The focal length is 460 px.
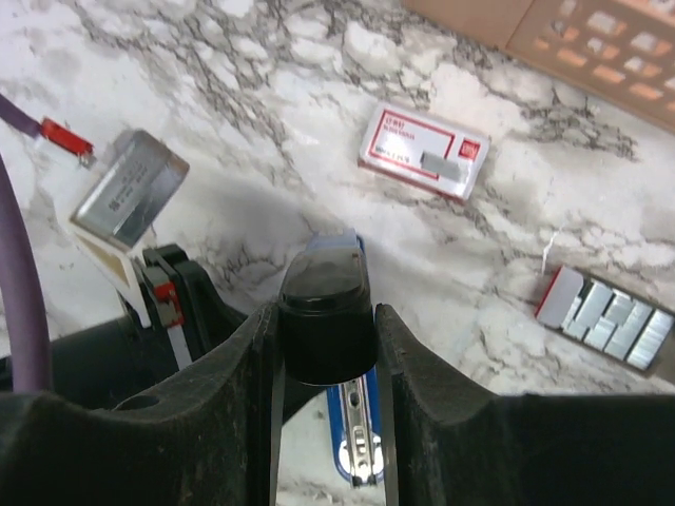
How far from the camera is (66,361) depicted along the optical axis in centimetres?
18.8

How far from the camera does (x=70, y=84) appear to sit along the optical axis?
0.305 metres

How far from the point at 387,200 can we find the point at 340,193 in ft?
0.097

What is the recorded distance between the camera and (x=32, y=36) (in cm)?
30.6

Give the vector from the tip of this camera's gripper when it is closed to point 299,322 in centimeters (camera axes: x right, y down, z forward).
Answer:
(-0.8, -0.1, -2.4)

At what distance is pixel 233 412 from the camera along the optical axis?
0.085 m

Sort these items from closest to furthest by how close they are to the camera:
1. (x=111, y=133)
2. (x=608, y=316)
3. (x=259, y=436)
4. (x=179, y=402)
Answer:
1. (x=179, y=402)
2. (x=259, y=436)
3. (x=608, y=316)
4. (x=111, y=133)

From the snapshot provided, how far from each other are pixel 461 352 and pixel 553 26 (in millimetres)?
184

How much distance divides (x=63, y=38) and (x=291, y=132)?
0.167m

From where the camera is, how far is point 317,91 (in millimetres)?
280

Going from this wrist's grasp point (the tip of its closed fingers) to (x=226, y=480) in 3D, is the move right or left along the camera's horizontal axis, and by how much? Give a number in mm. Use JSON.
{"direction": "left", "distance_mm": 17}

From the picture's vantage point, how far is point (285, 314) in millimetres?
128

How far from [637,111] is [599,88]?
0.086ft

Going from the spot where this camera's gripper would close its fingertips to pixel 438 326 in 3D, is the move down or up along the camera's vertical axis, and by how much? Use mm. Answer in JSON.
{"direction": "down", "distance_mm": 26}

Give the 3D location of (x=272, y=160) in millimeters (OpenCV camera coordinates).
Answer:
(-40, -58, 288)

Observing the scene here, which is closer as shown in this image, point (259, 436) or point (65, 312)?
point (259, 436)

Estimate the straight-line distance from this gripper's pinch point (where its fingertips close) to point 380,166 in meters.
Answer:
0.136

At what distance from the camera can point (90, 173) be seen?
0.167 m

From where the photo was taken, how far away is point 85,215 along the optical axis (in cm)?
16.3

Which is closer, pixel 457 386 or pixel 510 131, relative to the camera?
pixel 457 386

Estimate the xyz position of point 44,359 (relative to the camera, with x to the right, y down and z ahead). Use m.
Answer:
(-0.070, 0.026, 0.109)

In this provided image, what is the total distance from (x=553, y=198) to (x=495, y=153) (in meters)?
0.043

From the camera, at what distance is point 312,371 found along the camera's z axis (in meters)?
0.129

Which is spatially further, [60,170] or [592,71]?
[60,170]

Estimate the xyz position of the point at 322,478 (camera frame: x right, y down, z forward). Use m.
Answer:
(-0.010, 0.149, 0.301)

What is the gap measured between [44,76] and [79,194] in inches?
7.94

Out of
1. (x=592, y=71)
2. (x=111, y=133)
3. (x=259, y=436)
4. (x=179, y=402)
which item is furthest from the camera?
(x=111, y=133)
